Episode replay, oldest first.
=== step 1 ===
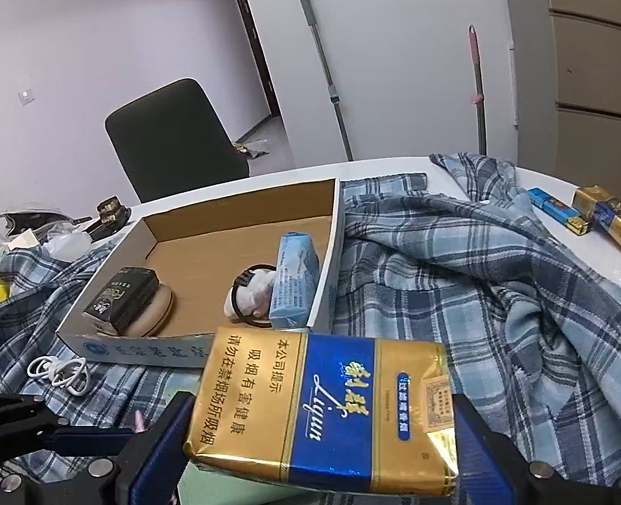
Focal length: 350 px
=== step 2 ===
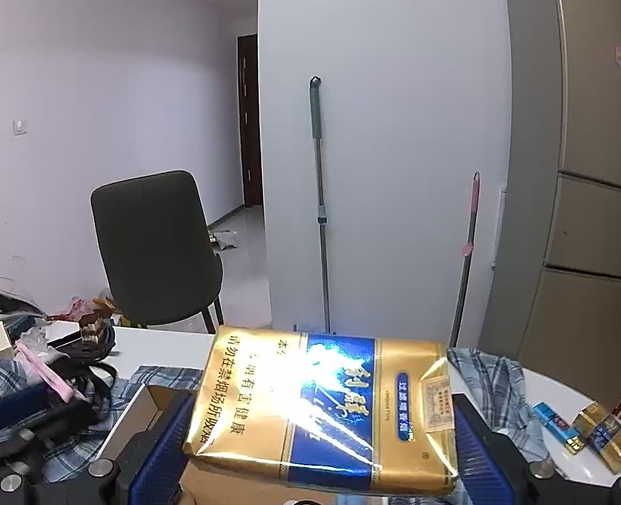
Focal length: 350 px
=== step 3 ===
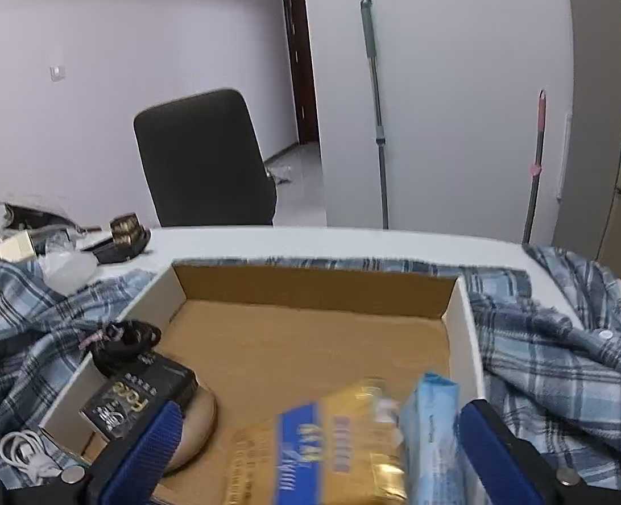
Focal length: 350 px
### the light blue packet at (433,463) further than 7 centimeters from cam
Yep.

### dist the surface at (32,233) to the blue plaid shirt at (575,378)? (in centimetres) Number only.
69.3

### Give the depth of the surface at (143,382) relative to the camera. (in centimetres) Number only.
17.4

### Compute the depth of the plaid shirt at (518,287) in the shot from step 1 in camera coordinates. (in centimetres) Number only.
18.9

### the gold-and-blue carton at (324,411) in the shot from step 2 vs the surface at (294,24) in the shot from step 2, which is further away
surface at (294,24) in the shot from step 2

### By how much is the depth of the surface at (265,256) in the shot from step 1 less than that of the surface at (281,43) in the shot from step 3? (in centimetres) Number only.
310.8

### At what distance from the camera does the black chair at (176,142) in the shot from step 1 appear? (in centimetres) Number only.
107.5

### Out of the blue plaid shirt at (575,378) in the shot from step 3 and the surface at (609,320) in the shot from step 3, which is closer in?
blue plaid shirt at (575,378) in the shot from step 3

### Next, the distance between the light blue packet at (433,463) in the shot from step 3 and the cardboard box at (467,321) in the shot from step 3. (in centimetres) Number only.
10.1

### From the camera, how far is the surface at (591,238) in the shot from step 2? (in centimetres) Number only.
70.0

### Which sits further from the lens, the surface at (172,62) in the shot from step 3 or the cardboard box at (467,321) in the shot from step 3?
surface at (172,62) in the shot from step 3

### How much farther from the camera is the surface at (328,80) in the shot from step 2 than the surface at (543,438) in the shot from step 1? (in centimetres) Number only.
107.0

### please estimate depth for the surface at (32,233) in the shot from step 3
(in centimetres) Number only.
44.5

